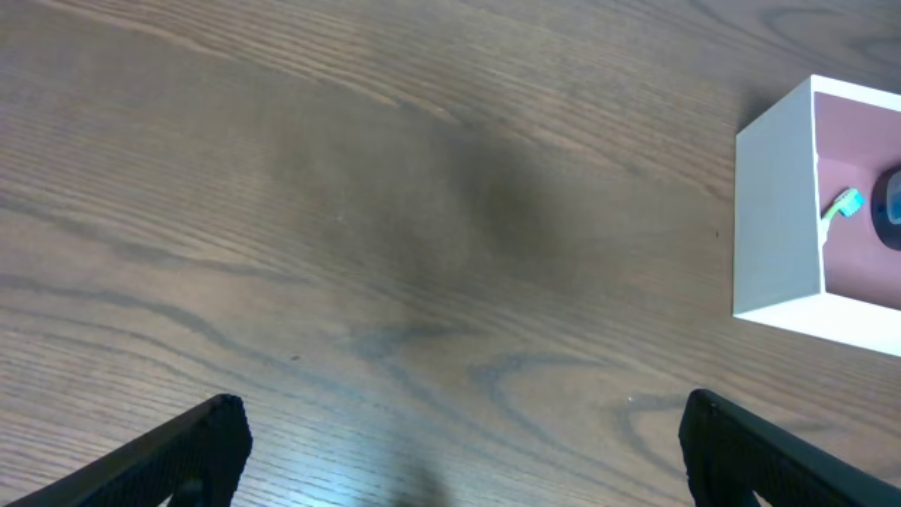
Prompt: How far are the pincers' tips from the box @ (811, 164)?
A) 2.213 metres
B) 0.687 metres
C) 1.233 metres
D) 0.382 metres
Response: D) 0.382 metres

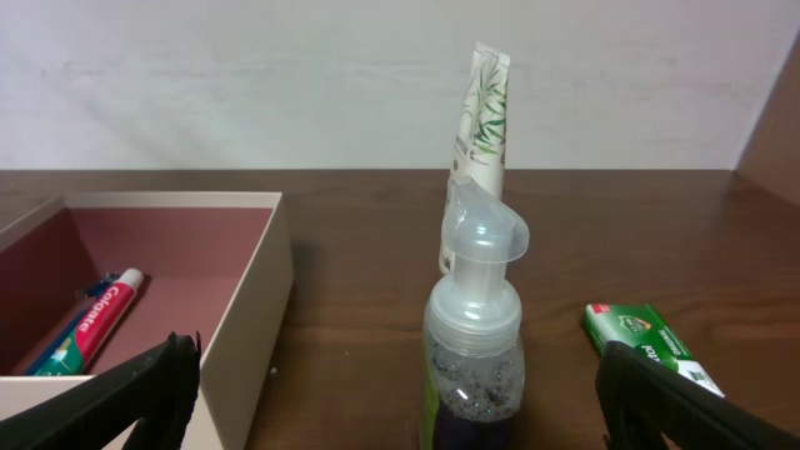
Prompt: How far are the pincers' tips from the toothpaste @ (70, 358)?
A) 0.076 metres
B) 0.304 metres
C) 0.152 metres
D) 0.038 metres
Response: B) 0.304 metres

